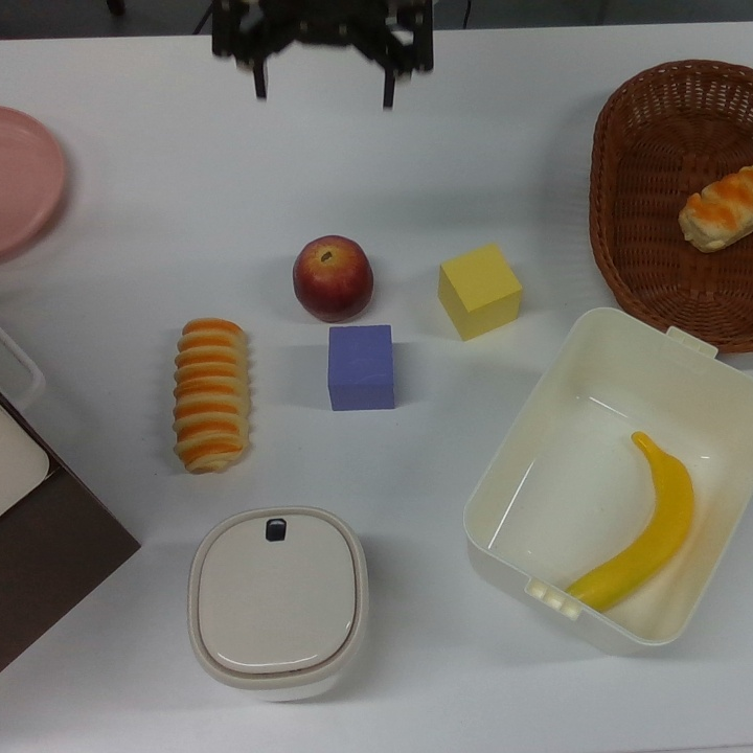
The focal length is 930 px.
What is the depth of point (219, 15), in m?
0.60
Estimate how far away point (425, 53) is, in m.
0.64
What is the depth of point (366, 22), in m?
0.61
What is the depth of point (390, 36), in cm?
64.7
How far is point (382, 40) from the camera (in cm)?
63.4
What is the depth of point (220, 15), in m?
0.60
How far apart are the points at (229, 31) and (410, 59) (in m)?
0.12
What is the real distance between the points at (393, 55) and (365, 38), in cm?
4.0
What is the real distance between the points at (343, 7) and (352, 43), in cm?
5.3
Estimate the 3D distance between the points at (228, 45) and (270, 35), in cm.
2.9
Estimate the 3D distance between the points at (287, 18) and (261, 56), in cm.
4.2
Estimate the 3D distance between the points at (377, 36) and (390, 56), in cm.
1.6
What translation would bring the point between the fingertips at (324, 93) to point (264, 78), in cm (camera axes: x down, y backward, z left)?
-0.3, 2.4, 4.0
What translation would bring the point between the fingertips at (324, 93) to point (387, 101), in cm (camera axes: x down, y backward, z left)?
0.8, 0.7, -4.7
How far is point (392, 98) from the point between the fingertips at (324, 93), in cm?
5.1
